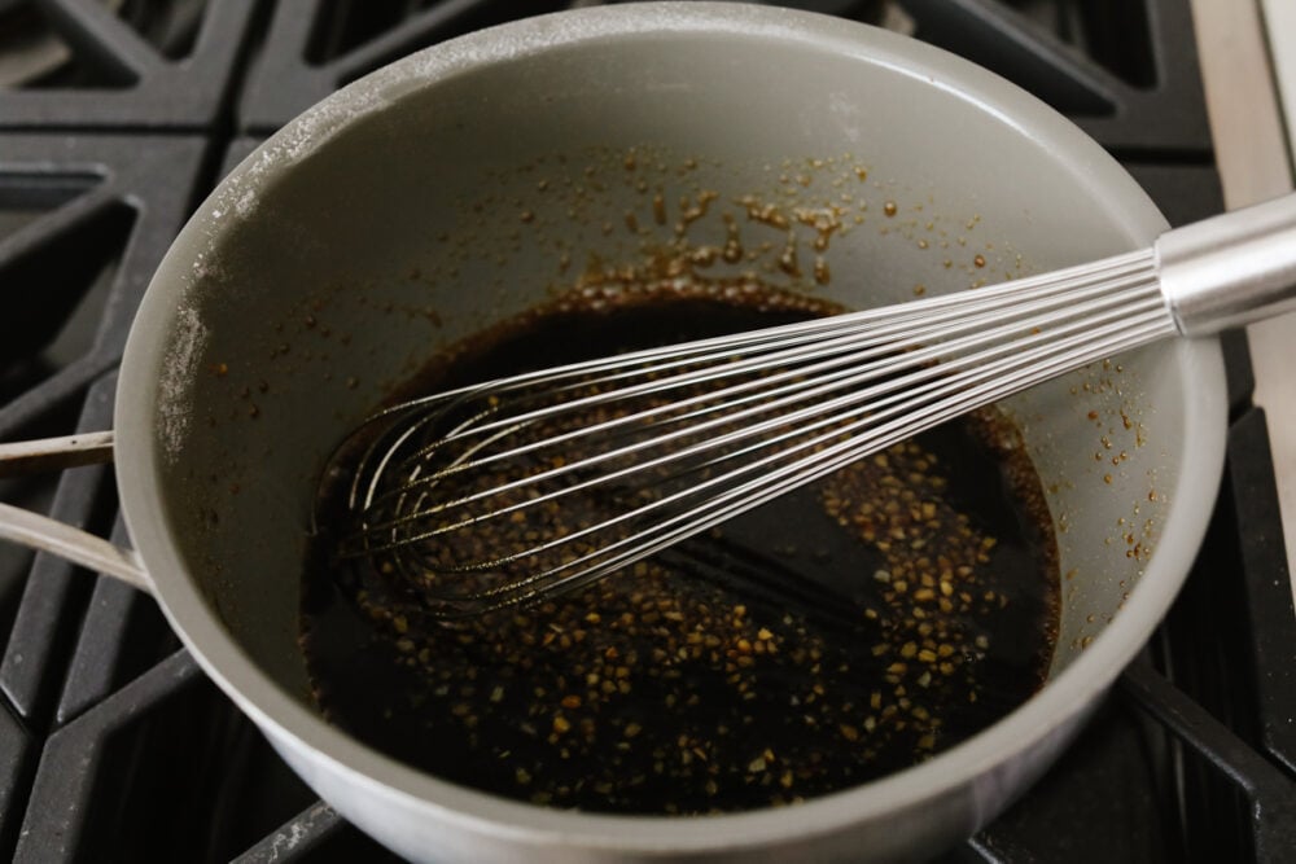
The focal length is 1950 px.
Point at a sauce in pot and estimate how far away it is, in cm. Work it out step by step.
Position in the image: (716, 614)
Edge pixels: (311, 671), (1053, 562)
Apparent span = sqrt((1053 - 311)^2 + (671 - 562)^2) = 750 px
Physical span: about 14.6 cm
Distance from the camera = focal length * physical span / apparent span = 1950 * 14.6 / 750 = 38.0 cm
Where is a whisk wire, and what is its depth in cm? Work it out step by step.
Position in the image: (709, 426)
Edge pixels: (346, 536), (1156, 297)
Apparent span = sqrt((1156 - 346)^2 + (536 - 297)^2) = 845 px
Physical span: about 16.9 cm
Distance from the camera = focal length * physical span / apparent span = 1950 * 16.9 / 845 = 39.0 cm
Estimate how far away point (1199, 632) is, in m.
0.37
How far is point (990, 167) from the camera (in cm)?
38.2
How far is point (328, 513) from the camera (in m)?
0.40
